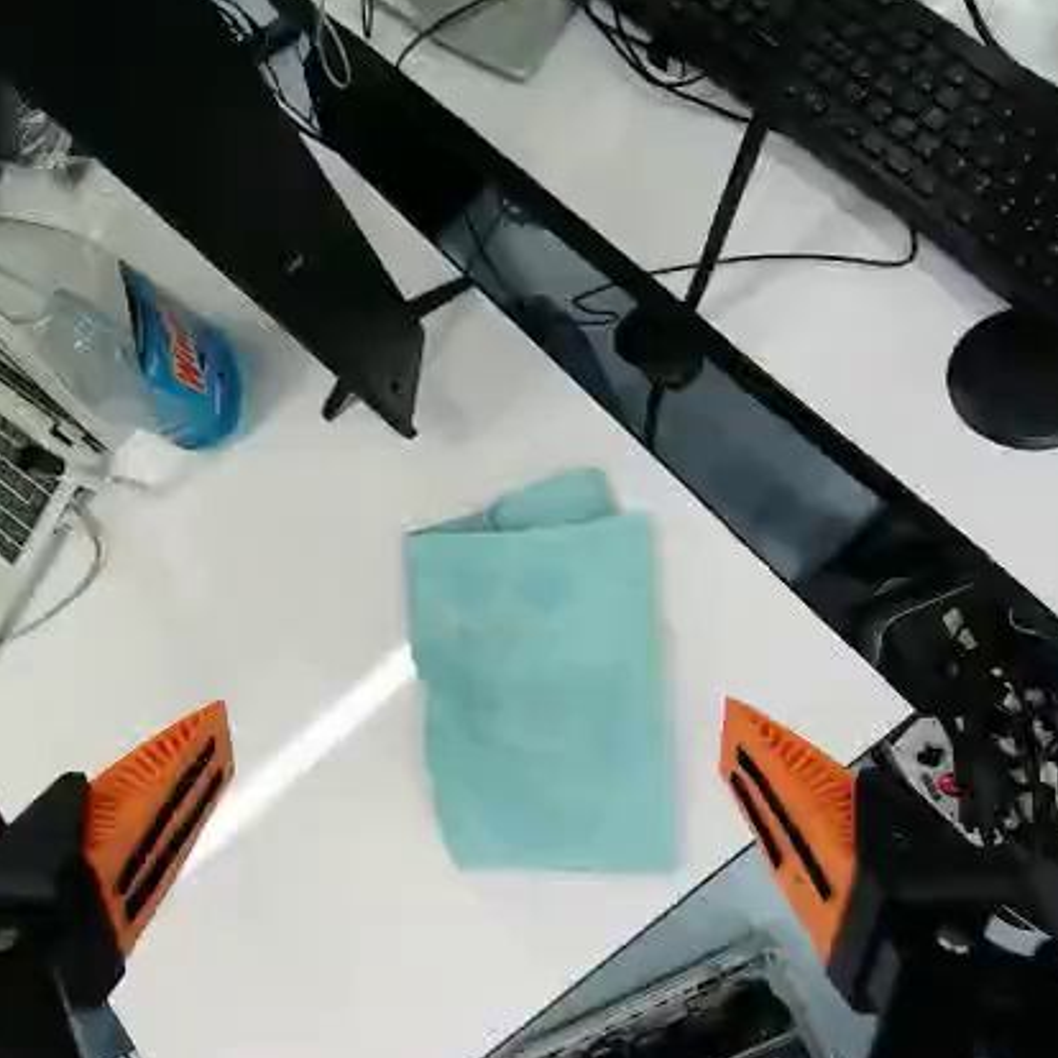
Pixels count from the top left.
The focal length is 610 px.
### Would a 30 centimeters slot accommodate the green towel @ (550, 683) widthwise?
Yes.

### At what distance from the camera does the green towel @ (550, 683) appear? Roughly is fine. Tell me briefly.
Roughly 41 centimeters.

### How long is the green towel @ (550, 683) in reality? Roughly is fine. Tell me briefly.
Best guess, 26 centimeters.

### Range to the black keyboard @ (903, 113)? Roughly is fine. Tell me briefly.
Approximately 38 centimeters.

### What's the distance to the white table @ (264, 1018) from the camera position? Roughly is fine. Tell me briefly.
Depth: 46 centimeters.

